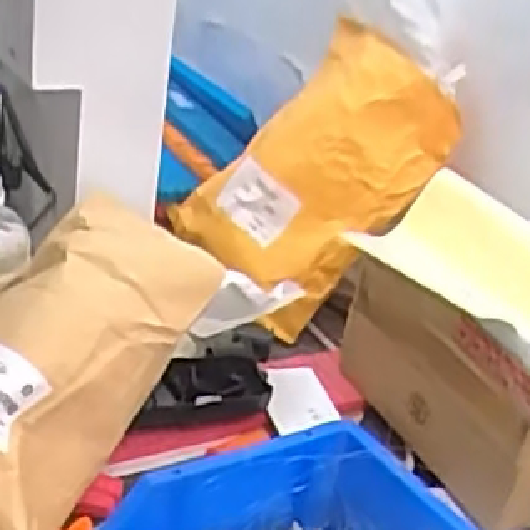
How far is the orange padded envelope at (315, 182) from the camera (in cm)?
81.7
